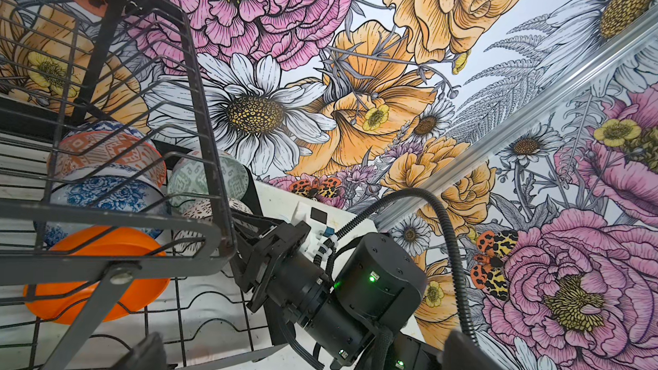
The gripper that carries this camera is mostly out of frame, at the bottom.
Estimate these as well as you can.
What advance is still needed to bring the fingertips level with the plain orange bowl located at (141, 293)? 16.5 cm
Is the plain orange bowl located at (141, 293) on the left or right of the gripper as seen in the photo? Left
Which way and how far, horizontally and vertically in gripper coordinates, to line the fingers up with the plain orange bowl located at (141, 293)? Left: 17.9 cm, then down: 14.4 cm
